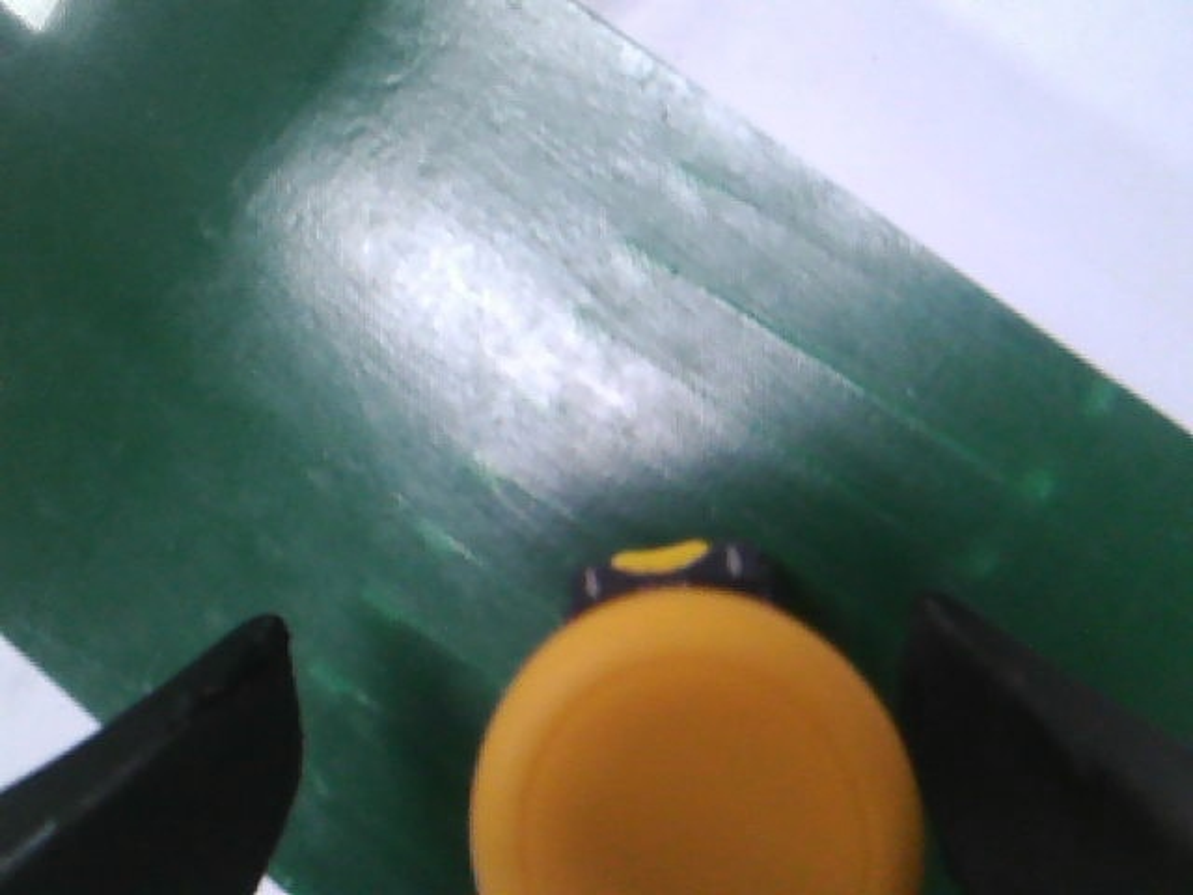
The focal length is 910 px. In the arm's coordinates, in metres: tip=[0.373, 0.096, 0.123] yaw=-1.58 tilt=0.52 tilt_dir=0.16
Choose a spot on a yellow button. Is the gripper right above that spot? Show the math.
Yellow button: at (685, 744)
Where the gripper would land: (608, 675)
Error right in the image ~ 0.010 m
Error up in the image ~ -0.005 m
Image right, in the arm's axes = (cos(yaw), sin(yaw)) = (cos(-1.58), sin(-1.58)) = (-0.009, -1.000)
Image up, in the arm's axes = (-sin(yaw), cos(yaw)) = (1.000, -0.009)
Move = error right * image right + error up * image up = 0.010 * (-0.009, -1.000) + (-0.005) * (1.000, -0.009) = (-0.005, -0.010) m
Goal = tip + move = (0.373, 0.096) + (-0.005, -0.010) = (0.368, 0.086) m
Distance to move = sqrt((-0.005)**2 + (-0.010)**2) = 0.011 m
Lined up (within 0.02 m)? 0.011 < 0.02, so yes
